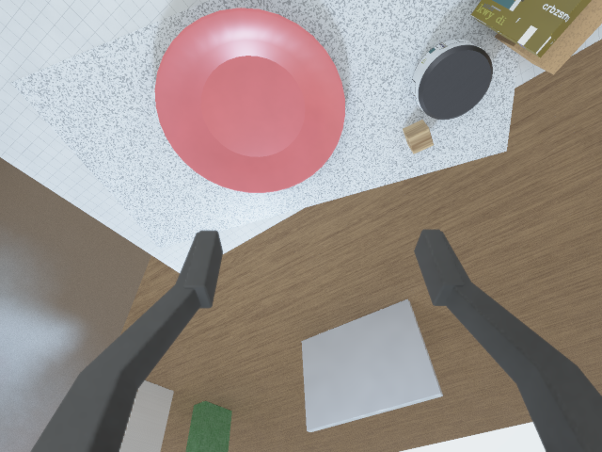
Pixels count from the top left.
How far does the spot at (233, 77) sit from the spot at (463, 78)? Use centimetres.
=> 26.8
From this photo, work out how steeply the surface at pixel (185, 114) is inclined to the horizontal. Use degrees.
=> 24
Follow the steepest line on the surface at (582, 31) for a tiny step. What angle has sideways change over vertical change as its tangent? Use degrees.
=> 90
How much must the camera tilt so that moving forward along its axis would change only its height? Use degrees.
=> 42
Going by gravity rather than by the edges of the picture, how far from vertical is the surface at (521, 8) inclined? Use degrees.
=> 36
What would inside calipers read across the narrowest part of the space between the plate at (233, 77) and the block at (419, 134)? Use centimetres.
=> 8.8
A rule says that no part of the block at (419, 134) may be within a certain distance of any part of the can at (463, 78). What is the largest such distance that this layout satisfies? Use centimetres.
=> 1.4
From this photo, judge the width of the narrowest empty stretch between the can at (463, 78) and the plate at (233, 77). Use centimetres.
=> 8.6
